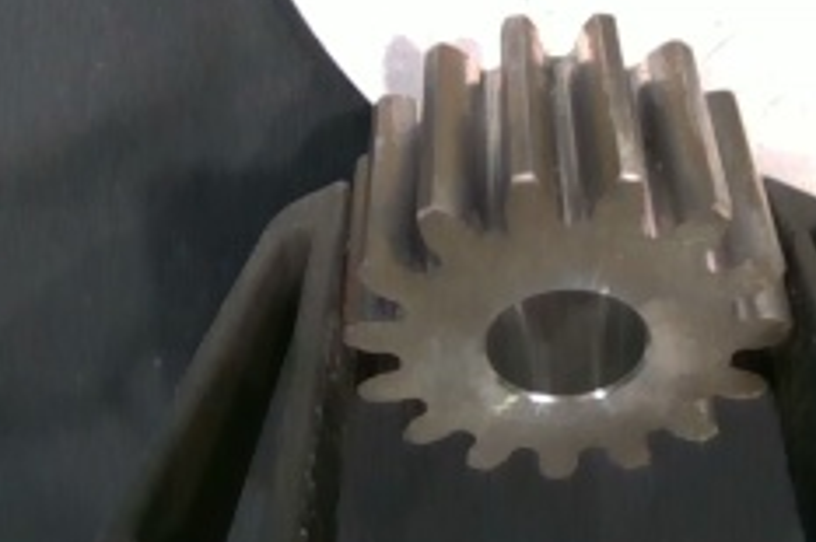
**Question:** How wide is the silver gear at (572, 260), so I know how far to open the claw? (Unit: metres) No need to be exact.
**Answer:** I'd put it at 0.04 m.

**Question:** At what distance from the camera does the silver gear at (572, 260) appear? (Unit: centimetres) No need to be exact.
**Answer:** Close to 10 cm.

